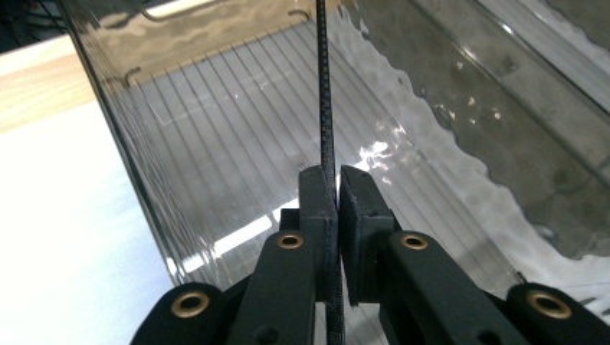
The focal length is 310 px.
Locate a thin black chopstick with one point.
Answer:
(324, 94)

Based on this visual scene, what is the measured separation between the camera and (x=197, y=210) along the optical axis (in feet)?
0.60

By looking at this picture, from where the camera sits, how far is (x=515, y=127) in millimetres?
140

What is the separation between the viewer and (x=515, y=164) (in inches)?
5.88

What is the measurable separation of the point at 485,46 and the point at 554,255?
0.429 ft

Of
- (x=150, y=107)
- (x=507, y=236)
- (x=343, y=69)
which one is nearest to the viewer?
(x=507, y=236)

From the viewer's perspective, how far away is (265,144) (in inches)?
7.99

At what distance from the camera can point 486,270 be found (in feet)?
0.59

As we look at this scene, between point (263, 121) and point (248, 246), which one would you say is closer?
point (248, 246)

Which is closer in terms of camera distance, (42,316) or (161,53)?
(42,316)

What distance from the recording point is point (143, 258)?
0.563ft

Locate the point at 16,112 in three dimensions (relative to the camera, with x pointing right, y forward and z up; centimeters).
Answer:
(-18.9, 20.3, 3.9)

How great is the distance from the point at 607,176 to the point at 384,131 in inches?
4.47

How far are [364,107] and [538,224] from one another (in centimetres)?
13.1

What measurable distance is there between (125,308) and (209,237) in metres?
0.05

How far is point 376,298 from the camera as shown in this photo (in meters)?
0.08

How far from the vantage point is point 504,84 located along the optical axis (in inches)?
6.58

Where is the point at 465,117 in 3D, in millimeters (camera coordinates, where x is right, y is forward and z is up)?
(83, 162, 29)
